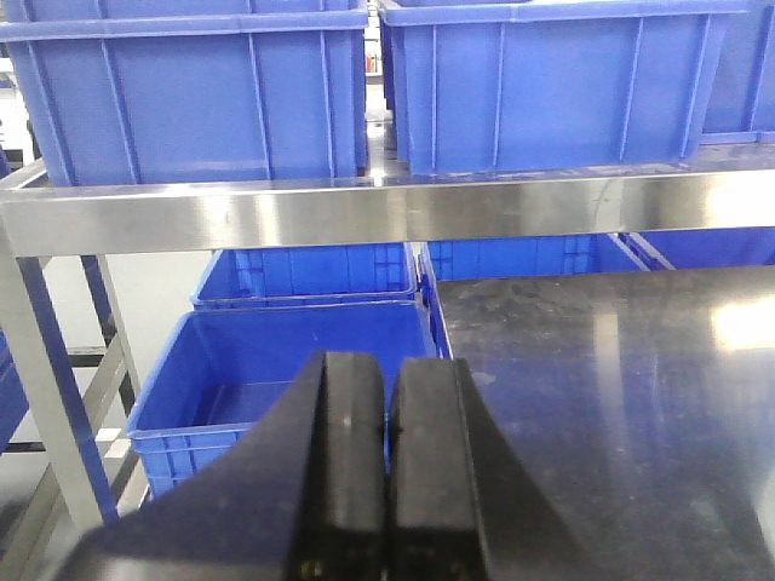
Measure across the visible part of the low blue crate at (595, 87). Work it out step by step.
Physical size: about 32.3 cm
Endpoints: (394, 87), (711, 87)
Size in the image = 711 - 394 = 317 px
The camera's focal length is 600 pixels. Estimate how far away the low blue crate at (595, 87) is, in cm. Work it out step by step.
Distance = focal length * physical size / size in the image = 600 * 32.3 / 317 = 61.1 cm
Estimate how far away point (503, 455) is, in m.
0.09
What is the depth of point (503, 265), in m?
1.31
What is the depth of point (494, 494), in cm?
7.7
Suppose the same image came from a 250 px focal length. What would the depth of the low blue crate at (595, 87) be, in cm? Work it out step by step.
Distance = focal length * physical size / size in the image = 250 * 32.3 / 317 = 25.5 cm
